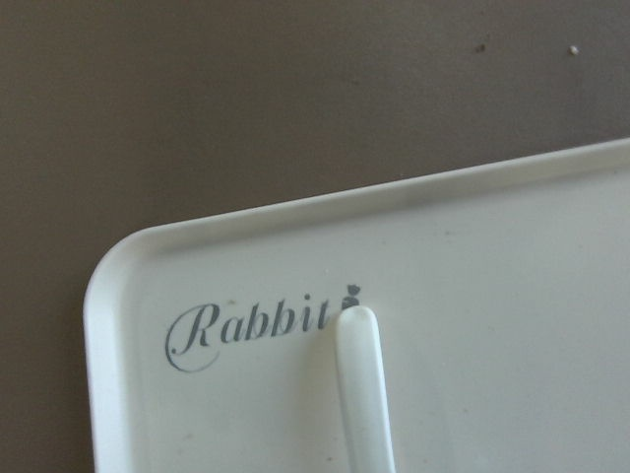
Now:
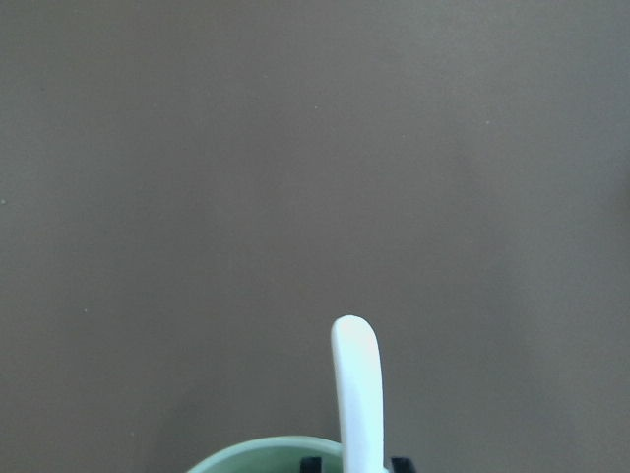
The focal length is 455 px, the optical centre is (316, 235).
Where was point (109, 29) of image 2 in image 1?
out of view
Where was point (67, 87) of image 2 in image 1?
out of view
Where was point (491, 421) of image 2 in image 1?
out of view
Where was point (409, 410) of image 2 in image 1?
out of view
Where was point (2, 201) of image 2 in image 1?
out of view
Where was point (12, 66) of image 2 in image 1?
out of view
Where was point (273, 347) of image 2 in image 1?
out of view
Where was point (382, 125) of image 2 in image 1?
out of view
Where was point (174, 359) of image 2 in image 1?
out of view
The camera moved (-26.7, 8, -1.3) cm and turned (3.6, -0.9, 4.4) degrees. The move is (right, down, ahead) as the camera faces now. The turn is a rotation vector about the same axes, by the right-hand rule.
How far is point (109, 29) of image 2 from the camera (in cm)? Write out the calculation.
Match in image 1: out of view, so can't triangulate
Depth ≈ 29.8 cm
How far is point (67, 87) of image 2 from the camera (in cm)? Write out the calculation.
Match in image 1: out of view, so can't triangulate
Depth ≈ 29.6 cm
